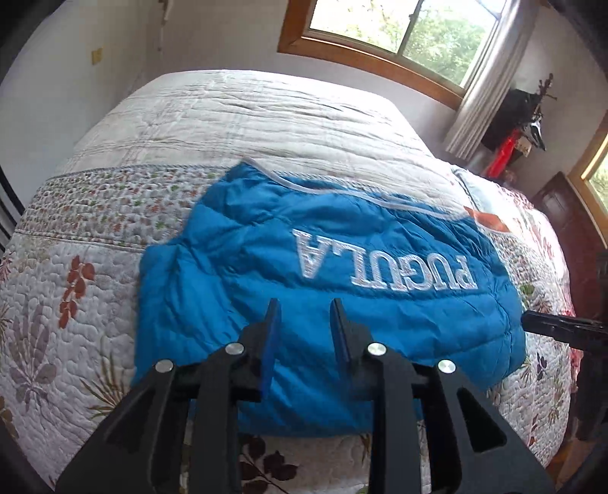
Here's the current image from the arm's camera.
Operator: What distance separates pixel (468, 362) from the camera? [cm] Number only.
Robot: 16.8
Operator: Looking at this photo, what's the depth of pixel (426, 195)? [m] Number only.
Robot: 0.416
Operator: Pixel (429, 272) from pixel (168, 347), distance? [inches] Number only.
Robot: 10.2
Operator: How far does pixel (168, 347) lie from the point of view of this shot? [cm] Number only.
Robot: 14.3
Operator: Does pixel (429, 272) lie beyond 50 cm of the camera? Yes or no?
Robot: no
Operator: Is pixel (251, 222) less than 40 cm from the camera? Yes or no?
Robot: yes
